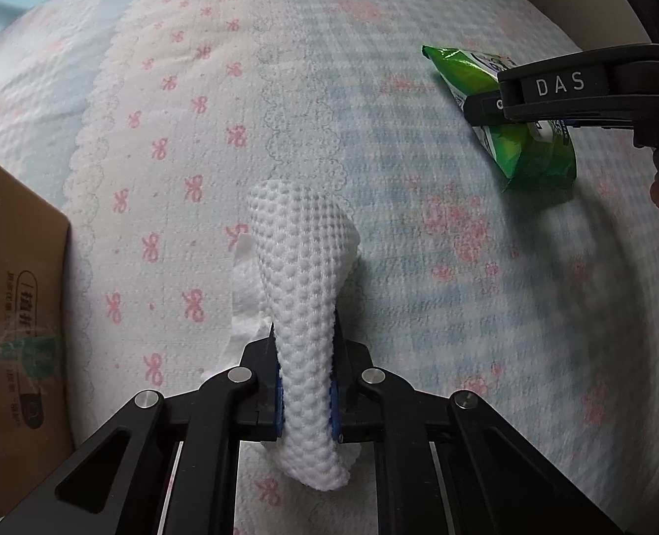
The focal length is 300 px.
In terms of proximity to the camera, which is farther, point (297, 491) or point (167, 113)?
point (167, 113)

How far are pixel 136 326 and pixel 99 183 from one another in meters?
0.094

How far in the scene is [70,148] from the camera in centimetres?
14.7

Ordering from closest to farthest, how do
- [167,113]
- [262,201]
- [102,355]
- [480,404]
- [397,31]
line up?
[480,404]
[262,201]
[102,355]
[167,113]
[397,31]

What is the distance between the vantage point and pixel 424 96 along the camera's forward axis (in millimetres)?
165

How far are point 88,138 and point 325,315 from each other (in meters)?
0.205

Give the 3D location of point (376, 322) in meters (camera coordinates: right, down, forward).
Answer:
(0.021, 0.024, 0.133)

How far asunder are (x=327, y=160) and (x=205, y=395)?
12.5 cm

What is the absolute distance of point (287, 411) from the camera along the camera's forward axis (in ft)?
0.264

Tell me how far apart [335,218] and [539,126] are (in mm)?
118

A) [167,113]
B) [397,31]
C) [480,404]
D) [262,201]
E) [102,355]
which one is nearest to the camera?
[480,404]

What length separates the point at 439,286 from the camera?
13.8 cm

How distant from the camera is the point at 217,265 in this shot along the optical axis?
135 millimetres

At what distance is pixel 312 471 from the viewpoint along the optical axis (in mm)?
76

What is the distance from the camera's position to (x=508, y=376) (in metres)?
0.128

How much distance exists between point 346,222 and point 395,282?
0.044 meters

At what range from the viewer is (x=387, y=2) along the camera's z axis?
0.631ft

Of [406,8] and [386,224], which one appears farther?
[406,8]

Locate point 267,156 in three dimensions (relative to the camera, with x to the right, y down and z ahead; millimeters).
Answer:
(-32, -59, 150)

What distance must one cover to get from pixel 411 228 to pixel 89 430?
0.204 metres

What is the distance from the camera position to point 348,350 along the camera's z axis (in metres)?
0.095

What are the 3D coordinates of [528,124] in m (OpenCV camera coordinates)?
(0.100, -0.066, 0.113)

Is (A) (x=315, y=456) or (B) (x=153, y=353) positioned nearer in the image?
(A) (x=315, y=456)
